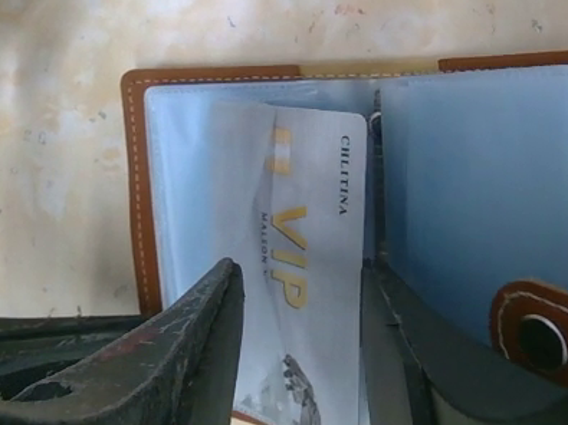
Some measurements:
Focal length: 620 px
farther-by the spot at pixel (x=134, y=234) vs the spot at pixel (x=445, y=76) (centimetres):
7.1
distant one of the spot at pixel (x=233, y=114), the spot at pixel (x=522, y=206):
spot at pixel (x=233, y=114)
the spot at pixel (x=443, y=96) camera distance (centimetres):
12.2
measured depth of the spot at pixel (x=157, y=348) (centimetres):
9.3
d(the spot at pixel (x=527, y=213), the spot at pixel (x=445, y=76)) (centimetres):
3.2
